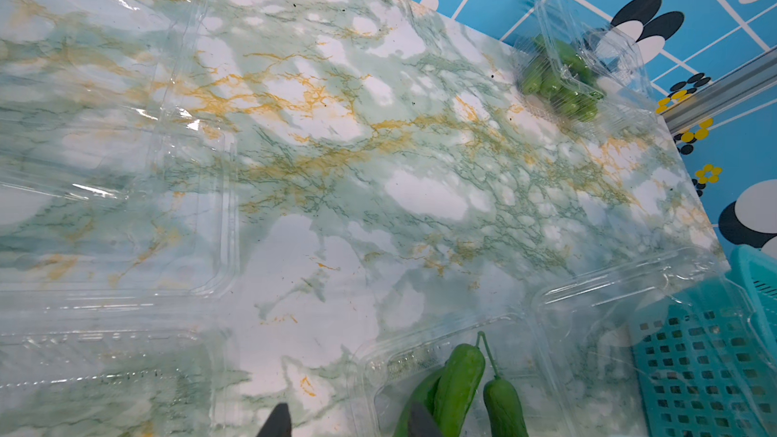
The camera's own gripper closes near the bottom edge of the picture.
Question: What is the fingertip distance to the teal basket at 708,377? In millimeters, please.
Answer: Around 342 mm.

Question: Approach-axis distance from fingertips to the container at 565,343, please. In millimeters, please.
Answer: Around 159 mm.

Question: Should the hand be moved left or right to match up with the container at 565,343?
Answer: Right.

